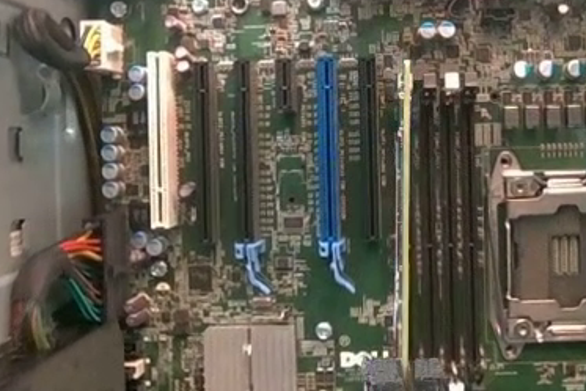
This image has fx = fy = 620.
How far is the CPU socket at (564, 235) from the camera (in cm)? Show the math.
Real size ≈ 8.4 cm
Edges: (563, 170), (567, 341)
Size in pixels = sqrt((567 - 563)^2 + (341 - 170)^2) = 171 px
Depth = focal length * real size / size in pixels = 620 * 8.4 / 171 = 30.5 cm
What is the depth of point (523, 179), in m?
0.304
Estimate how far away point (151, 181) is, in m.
0.298
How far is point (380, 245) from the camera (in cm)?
31.0
